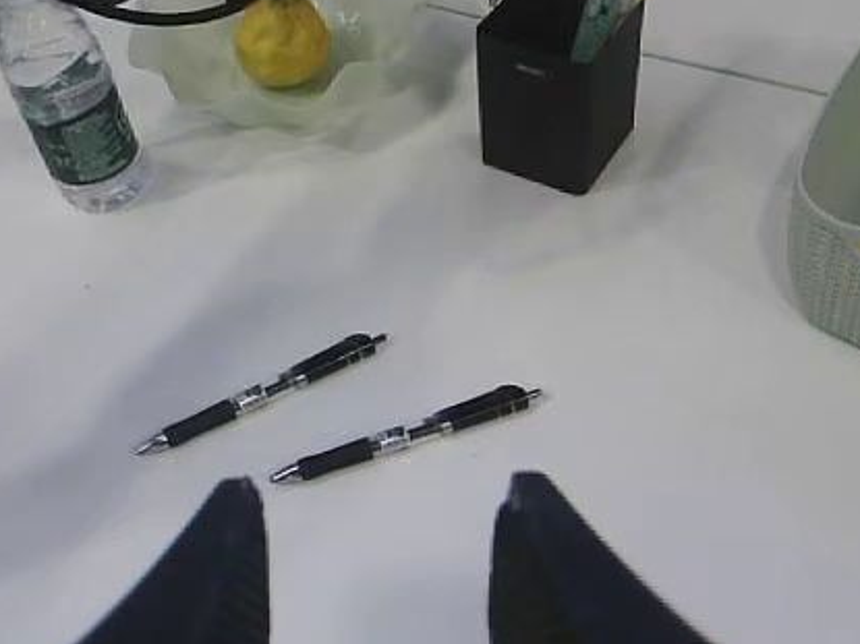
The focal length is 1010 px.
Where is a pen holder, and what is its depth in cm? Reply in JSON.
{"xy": [554, 114], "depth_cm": 59.5}
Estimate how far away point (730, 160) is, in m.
0.635
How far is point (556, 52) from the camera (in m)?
0.574
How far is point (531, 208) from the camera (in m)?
0.631
